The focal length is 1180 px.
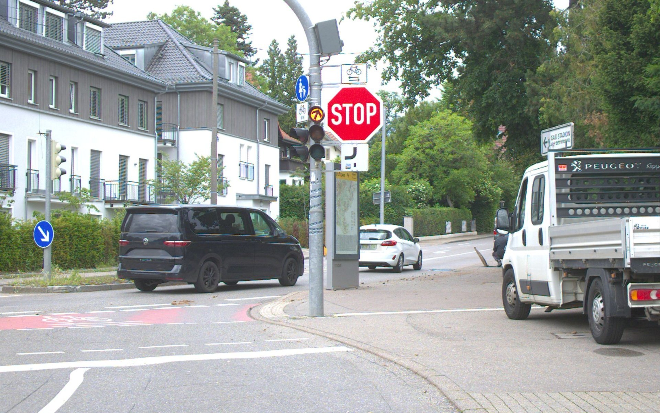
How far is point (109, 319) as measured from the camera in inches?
689

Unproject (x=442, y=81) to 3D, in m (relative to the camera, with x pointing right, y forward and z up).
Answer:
(2.87, 29.50, 3.01)

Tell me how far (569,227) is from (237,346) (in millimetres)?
4189

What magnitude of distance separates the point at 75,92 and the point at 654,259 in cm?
4530

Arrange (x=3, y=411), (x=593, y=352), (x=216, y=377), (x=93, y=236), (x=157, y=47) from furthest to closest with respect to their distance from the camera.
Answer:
(x=157, y=47)
(x=93, y=236)
(x=593, y=352)
(x=216, y=377)
(x=3, y=411)

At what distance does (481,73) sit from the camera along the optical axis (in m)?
28.4

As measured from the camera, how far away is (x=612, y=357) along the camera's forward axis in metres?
11.5

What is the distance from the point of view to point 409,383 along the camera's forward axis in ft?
32.7

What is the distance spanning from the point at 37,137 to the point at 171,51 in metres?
21.8

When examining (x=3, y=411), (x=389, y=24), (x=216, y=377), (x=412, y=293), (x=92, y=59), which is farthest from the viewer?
(x=92, y=59)

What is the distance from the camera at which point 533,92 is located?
1101 inches

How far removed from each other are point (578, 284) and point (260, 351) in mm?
4202

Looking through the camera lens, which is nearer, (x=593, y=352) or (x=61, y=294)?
(x=593, y=352)

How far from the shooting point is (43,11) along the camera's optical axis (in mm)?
53355

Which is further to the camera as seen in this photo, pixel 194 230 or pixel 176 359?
pixel 194 230

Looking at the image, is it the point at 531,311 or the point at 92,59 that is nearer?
the point at 531,311

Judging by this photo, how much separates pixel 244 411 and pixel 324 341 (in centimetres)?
555

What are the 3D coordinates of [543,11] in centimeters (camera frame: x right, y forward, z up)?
(525, 2860, 460)

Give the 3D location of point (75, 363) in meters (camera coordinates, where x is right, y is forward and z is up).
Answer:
(-2.51, 11.71, -1.59)

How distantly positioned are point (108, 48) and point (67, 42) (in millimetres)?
6630

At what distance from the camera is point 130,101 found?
195 feet

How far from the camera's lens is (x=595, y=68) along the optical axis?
21.5m

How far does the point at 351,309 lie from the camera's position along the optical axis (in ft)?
61.0
